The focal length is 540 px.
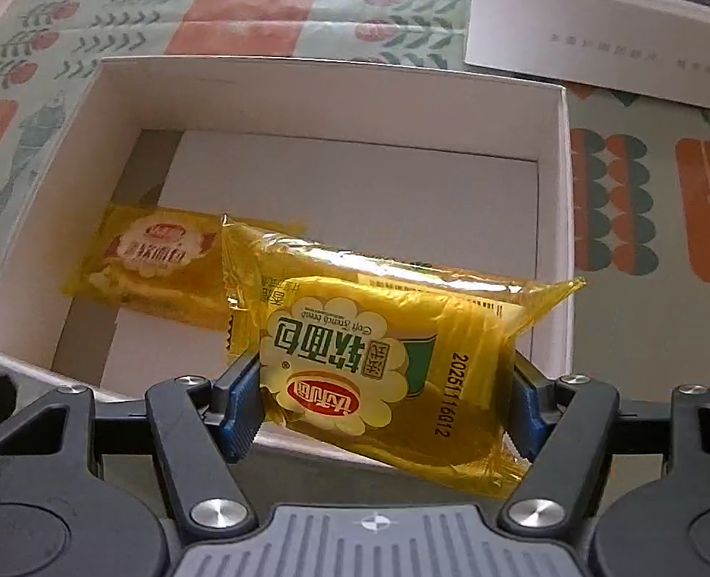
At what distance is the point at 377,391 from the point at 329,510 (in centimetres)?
5.3

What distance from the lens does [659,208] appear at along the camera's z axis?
27.4 centimetres

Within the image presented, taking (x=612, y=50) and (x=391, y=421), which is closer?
(x=391, y=421)

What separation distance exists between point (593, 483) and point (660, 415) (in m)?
0.028

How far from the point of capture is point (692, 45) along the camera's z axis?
0.831ft

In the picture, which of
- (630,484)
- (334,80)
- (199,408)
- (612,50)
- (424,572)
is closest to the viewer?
(424,572)

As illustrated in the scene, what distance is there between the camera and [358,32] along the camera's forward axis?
0.343m

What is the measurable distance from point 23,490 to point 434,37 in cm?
35.4

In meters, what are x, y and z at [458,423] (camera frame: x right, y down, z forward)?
(0.022, 0.029, 0.111)

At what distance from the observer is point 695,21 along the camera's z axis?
9.39 inches

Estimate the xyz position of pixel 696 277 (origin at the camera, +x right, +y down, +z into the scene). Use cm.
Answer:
(18.7, -0.1, 25.6)

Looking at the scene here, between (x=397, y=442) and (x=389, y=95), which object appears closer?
(x=397, y=442)

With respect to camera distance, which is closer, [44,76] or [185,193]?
[185,193]

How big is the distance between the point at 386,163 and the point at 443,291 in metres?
0.183

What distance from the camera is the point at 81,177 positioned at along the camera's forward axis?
0.871 ft

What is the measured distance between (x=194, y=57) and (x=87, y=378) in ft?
0.577

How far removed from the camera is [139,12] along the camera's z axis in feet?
1.238

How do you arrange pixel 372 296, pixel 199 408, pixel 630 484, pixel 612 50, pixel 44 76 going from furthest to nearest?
pixel 44 76, pixel 612 50, pixel 630 484, pixel 372 296, pixel 199 408

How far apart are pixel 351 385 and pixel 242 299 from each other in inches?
1.62

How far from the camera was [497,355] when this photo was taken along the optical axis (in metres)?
0.110

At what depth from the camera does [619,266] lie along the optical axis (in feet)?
0.866

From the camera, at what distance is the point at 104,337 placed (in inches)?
10.45

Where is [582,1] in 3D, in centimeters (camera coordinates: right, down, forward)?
(12.6, -15.7, 25.1)
